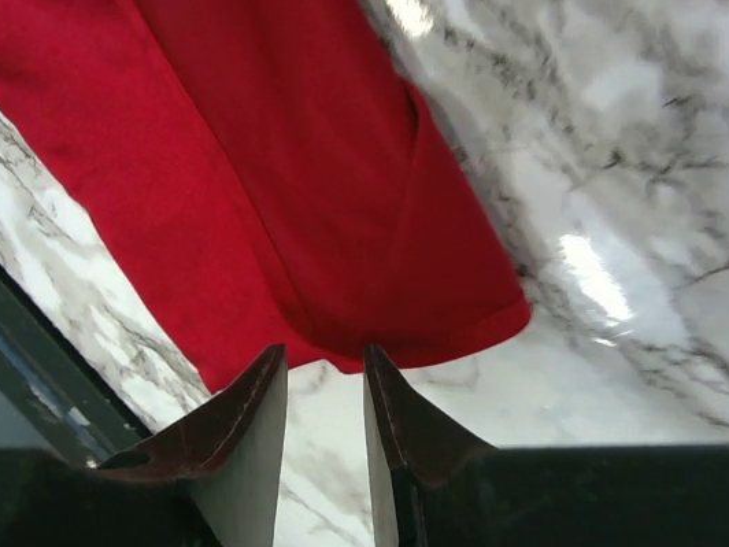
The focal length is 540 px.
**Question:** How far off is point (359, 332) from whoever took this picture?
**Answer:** 8 inches

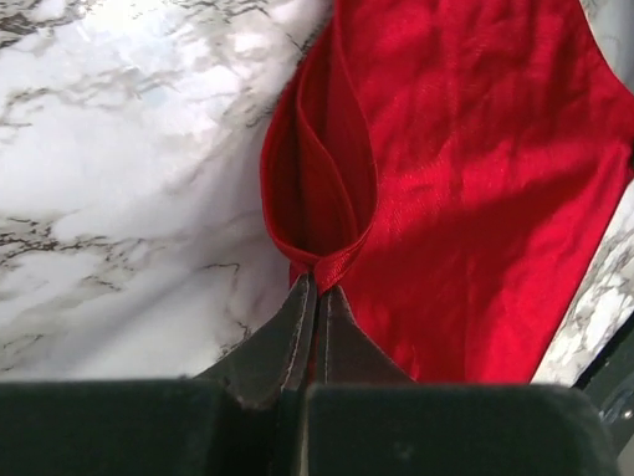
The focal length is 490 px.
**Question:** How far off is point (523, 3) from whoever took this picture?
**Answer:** 9 inches

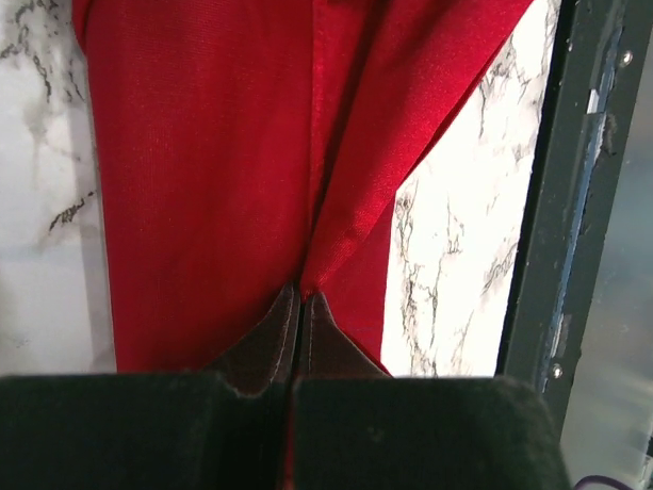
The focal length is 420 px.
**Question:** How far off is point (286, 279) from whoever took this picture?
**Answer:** 5 inches

